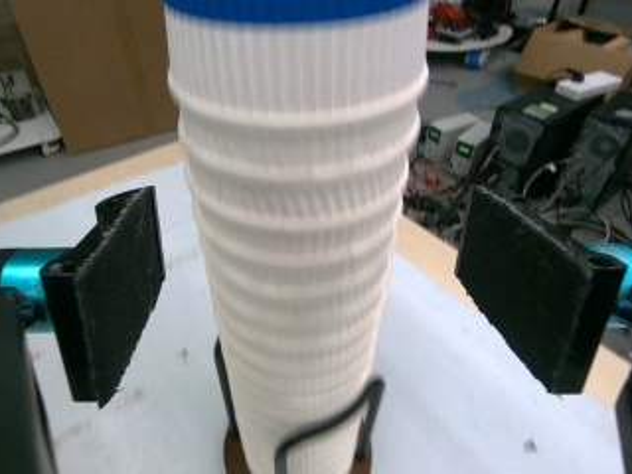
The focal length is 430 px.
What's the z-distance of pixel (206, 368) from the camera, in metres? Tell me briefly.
Depth: 0.365m.
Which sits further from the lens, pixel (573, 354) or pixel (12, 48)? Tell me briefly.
Pixel (12, 48) is farther.
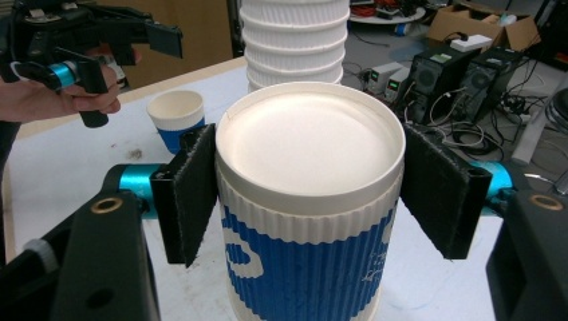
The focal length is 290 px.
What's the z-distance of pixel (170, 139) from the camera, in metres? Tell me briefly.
Depth: 0.420m.
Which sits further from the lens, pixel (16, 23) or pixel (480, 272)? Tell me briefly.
Pixel (480, 272) is farther.
